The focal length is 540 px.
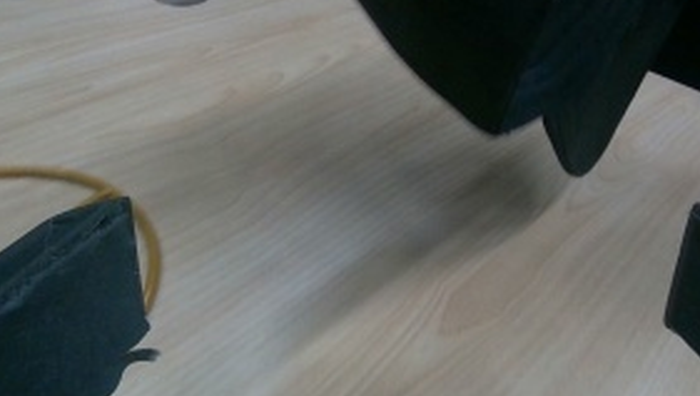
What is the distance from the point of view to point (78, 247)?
0.071m

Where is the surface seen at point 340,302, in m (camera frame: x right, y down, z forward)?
(-0.005, 0.048, 0.248)

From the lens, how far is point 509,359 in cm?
23.3

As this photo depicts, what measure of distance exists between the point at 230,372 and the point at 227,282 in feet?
0.153

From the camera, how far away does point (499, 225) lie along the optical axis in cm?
30.0

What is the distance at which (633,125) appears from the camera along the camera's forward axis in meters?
0.404

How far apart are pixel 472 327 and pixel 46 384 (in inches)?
8.07

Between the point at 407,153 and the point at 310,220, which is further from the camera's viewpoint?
the point at 407,153

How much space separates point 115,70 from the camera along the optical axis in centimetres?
38.6

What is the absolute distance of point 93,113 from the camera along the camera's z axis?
343 mm

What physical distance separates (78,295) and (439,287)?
0.208 meters

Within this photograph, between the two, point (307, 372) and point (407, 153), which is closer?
point (307, 372)

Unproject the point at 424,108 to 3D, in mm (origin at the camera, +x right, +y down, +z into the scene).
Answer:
(54, -64, 390)

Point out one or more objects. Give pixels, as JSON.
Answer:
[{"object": "raised cap", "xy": [499, 3]}]

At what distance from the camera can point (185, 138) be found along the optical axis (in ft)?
1.088

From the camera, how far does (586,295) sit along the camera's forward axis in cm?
26.6

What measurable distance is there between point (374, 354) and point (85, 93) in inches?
10.42

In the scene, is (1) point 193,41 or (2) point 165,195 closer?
(2) point 165,195
